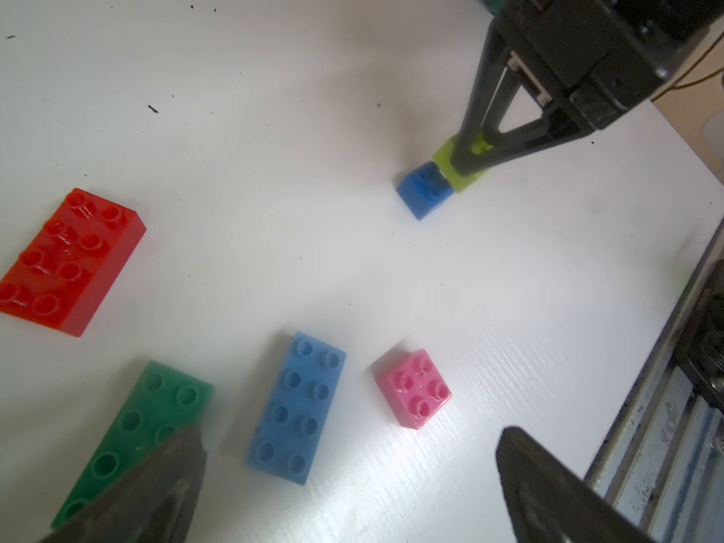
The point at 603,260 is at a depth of 31 centimetres.
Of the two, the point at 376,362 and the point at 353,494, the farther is the point at 376,362.
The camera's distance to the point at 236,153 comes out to 21 centimetres.
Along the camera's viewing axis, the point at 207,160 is 20 centimetres out.
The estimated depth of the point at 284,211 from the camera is 21 centimetres.
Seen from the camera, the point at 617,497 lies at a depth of 22 centimetres.
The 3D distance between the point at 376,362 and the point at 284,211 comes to 11 centimetres.
